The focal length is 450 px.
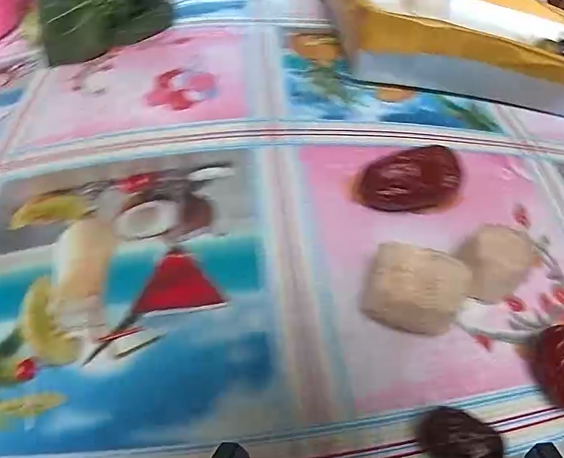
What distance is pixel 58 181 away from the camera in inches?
7.59

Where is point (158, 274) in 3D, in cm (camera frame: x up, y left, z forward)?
(-1.5, 4.5, 16.1)

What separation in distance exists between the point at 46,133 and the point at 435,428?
230 millimetres

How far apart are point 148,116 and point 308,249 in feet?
0.39

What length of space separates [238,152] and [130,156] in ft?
0.17

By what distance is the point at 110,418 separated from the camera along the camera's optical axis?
4.94 inches

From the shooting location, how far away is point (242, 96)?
0.24 m

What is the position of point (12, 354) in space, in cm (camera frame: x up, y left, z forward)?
(-3.7, 9.9, 13.8)

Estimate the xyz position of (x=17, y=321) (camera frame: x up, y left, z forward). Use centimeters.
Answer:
(-2.7, 10.0, 14.6)

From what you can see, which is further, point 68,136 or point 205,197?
point 68,136

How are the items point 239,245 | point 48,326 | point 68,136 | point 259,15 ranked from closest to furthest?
point 48,326, point 239,245, point 68,136, point 259,15

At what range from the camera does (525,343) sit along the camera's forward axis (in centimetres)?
14.9

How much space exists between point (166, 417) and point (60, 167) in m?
0.13

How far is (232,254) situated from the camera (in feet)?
0.55

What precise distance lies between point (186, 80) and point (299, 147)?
0.09 metres

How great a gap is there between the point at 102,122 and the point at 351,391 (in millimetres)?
183

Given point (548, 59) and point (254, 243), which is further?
point (548, 59)

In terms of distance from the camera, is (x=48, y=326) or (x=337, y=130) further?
(x=337, y=130)

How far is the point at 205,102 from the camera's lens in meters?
0.23

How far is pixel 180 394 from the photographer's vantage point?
0.433ft

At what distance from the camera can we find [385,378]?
0.452 feet

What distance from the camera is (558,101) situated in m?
0.26

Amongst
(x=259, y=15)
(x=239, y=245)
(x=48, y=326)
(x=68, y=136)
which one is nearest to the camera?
(x=48, y=326)
